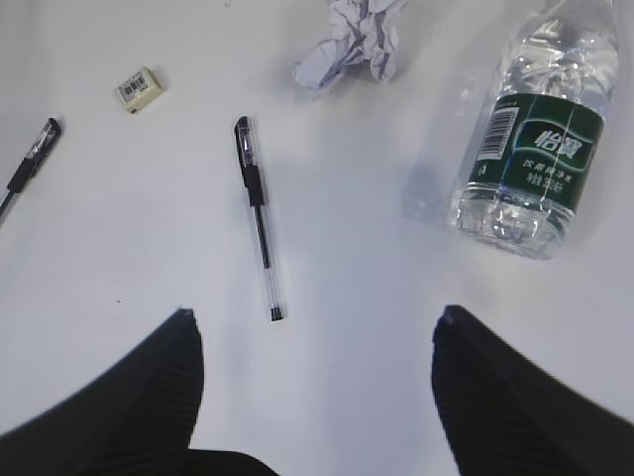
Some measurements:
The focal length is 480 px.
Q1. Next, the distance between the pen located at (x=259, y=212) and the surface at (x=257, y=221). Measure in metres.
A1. ~0.007 meters

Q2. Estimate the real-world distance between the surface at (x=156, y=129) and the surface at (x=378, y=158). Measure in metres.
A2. ~0.181 meters

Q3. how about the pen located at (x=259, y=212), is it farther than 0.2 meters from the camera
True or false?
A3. True

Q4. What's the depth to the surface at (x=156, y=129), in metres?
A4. ~0.390 meters

